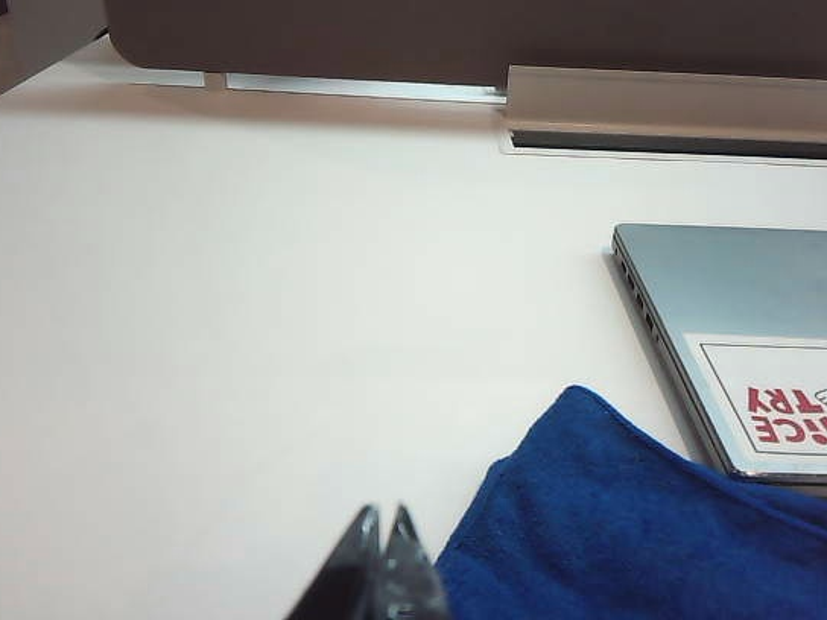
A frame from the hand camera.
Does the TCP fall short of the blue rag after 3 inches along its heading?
yes
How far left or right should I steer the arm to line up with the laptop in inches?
right by 7.5 inches
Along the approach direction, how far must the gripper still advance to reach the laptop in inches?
approximately 9.7 inches
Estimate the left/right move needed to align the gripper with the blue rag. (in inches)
right by 2.4 inches
